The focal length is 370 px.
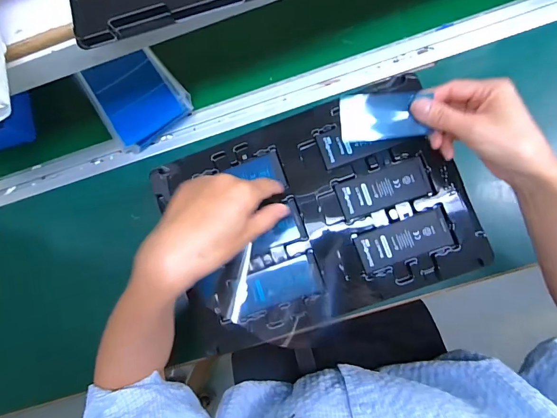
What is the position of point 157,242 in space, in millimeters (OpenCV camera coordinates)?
(-94, 26, 287)

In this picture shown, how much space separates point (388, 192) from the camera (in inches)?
16.30

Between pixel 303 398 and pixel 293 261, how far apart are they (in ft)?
0.450

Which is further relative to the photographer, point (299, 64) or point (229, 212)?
point (299, 64)

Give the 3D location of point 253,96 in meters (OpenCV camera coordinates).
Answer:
(-0.036, -0.164, 0.539)

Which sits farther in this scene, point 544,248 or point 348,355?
point 348,355

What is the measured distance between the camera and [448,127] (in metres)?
0.341

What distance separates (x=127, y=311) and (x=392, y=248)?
0.276m

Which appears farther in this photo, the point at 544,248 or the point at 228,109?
the point at 228,109

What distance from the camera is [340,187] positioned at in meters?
0.418

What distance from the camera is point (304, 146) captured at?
0.427m

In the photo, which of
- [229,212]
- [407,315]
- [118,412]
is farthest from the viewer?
[407,315]

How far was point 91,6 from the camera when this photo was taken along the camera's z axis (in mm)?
310

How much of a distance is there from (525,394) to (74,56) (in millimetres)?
507

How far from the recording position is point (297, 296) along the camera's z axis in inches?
16.29

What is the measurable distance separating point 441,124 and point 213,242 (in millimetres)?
234

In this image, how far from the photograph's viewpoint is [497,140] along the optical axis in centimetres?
32.3

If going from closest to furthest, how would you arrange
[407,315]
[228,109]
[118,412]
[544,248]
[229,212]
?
[229,212] → [118,412] → [544,248] → [228,109] → [407,315]

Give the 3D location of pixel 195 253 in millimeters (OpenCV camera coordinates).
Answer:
(-64, 35, 288)

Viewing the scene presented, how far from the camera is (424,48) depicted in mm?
519

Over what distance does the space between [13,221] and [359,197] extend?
714 mm

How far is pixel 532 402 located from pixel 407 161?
248mm

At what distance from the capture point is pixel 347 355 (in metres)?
0.550
